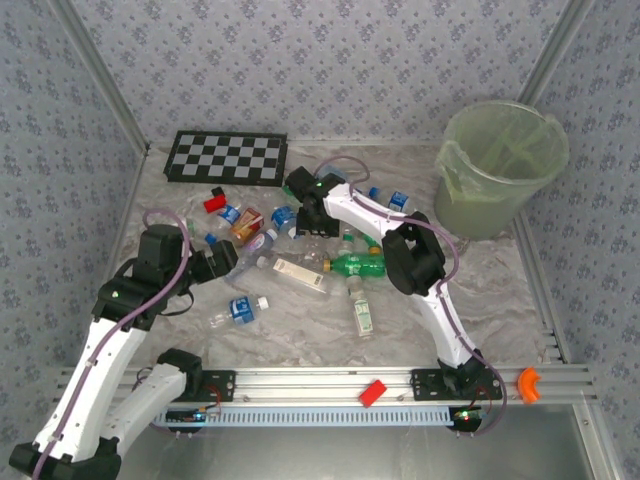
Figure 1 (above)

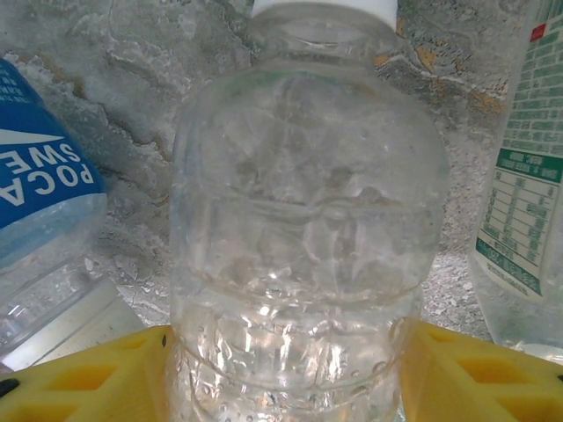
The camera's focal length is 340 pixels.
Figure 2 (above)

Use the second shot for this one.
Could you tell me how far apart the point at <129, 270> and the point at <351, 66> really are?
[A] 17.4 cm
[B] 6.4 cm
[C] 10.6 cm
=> [C] 10.6 cm
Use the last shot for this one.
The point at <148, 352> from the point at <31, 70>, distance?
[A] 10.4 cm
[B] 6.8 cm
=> [A] 10.4 cm
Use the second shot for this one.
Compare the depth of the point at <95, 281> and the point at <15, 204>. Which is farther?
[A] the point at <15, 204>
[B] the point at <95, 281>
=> [B] the point at <95, 281>
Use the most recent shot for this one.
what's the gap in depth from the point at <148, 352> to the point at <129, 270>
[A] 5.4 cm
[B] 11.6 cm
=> [A] 5.4 cm
